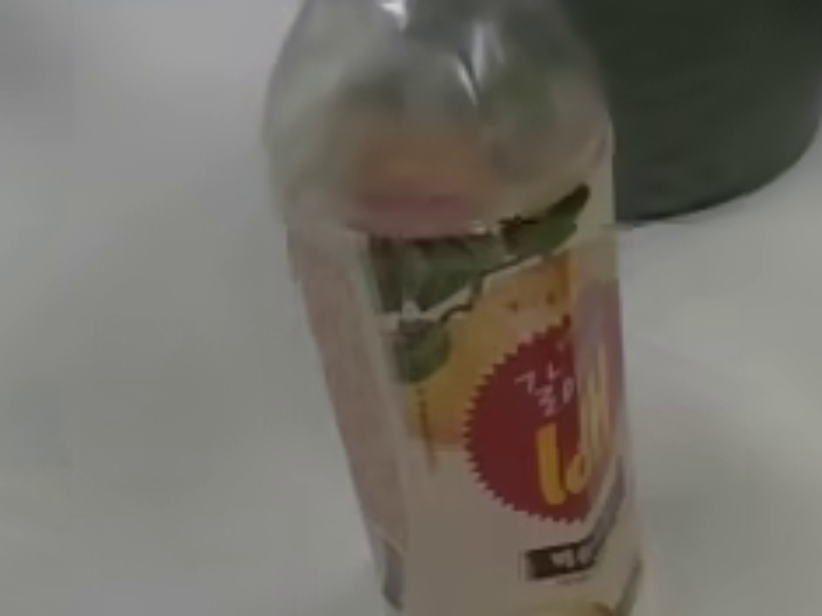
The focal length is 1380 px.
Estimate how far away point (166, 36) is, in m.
0.634
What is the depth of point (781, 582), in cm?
36.1
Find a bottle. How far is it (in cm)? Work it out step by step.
Position in the image: (456, 348)
Edge pixels: (289, 243), (615, 197)
Span in the image = √((615 − 289)² + (243 − 197)²) = 329 px
Real span ≈ 6.3 cm
Depth = focal length × real span / span in the image = 1380 × 6.3 / 329 = 26.4 cm
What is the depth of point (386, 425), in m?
0.287
